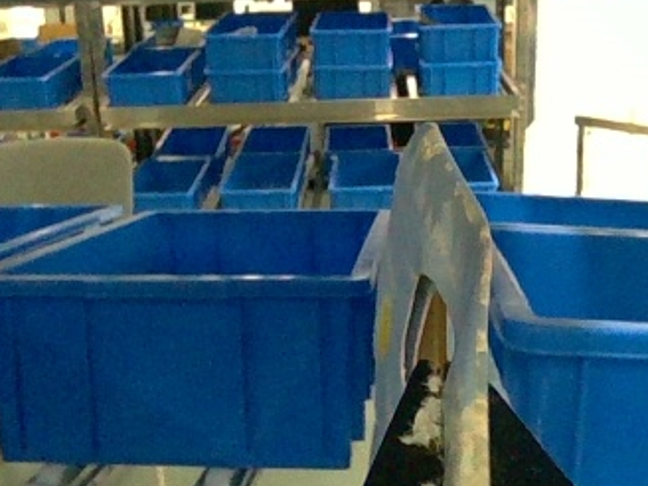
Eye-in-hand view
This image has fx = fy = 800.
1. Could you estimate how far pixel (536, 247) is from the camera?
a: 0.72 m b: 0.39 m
a
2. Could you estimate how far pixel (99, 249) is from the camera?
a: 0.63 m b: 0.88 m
b
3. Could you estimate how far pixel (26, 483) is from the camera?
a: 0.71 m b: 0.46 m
a
